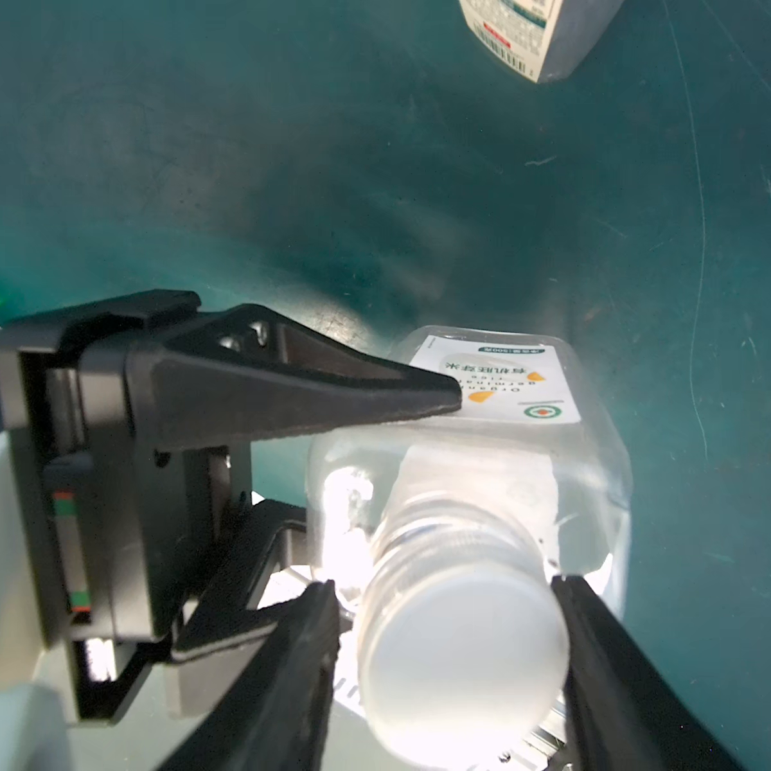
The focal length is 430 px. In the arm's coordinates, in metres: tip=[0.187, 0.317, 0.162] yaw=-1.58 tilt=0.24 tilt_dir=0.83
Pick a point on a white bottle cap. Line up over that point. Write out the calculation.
White bottle cap: at (463, 638)
Where the gripper would land: (435, 607)
Error right in the image: about 0.008 m
Error up in the image: about 0.010 m, after correcting for the viewing angle (in raw pixels, the point is below the landing spot)
Image right, in the arm's axes = (cos(yaw), sin(yaw)) = (cos(-1.58), sin(-1.58)) = (-0.009, -1.000)
Image up, in the arm's axes = (-sin(yaw), cos(yaw)) = (1.000, -0.009)
Move = error right * image right + error up * image up = 0.008 * (-0.009, -1.000) + 0.010 * (1.000, -0.009) = (0.010, -0.008) m
Target = tip + move = (0.187, 0.317) + (0.010, -0.008) = (0.197, 0.309) m
Distance to move = sqrt(0.010^2 + (-0.008)^2) = 0.013 m
Lined up to begin with (within 0.02 m)? 0.013 < 0.02, so yes
